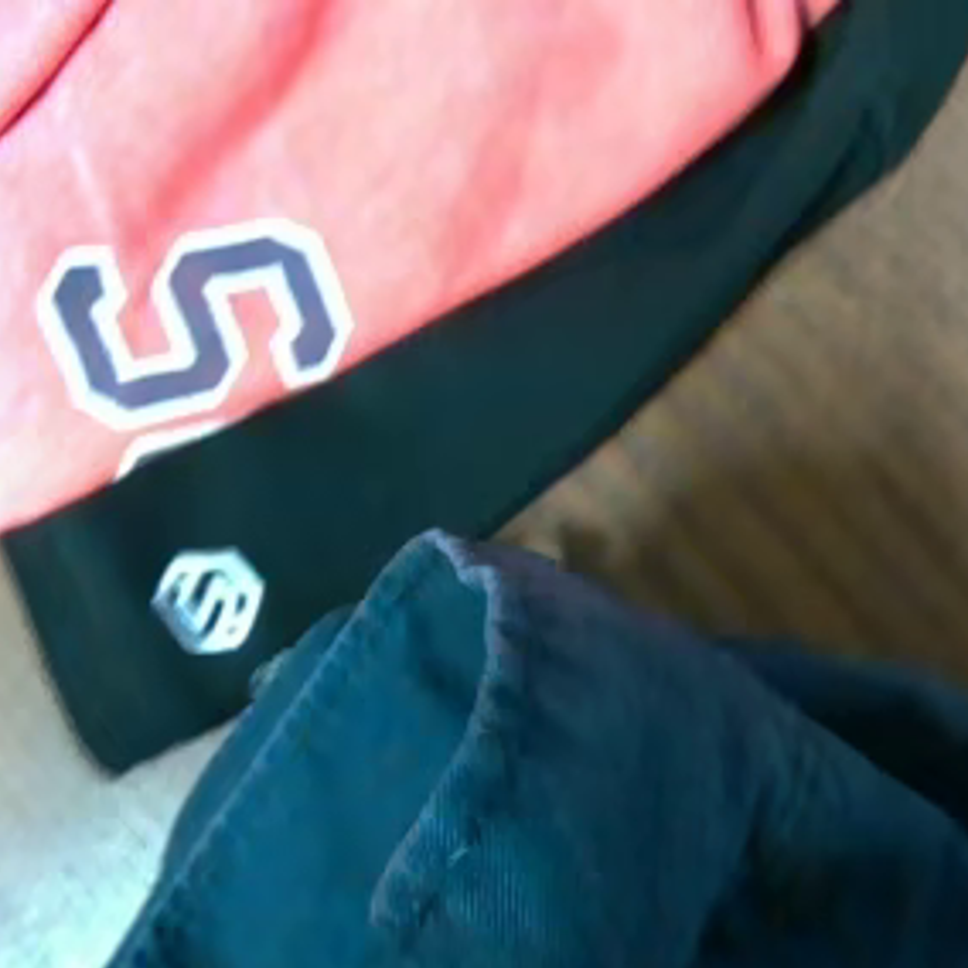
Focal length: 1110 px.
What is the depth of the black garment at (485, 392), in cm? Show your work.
Actual size ≈ 19.5 cm
Edges: (52, 668), (938, 105)
Size in the image = √((938 - 52)² + (668 - 105)²) = 1050 px
Depth = focal length × actual size / size in the image = 1110 × 19.5 / 1050 = 20.6 cm
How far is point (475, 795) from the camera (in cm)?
8.6
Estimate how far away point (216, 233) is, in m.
0.199
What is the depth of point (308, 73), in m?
0.200
